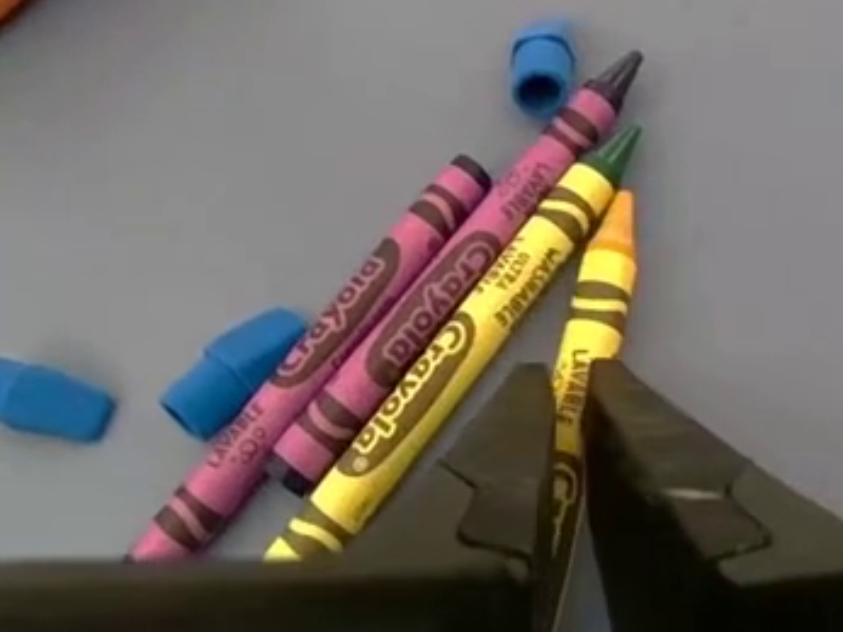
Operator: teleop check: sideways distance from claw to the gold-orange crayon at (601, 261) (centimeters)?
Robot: Right: 0.5 cm.
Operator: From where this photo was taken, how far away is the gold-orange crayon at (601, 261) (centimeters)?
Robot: 12.2 cm.
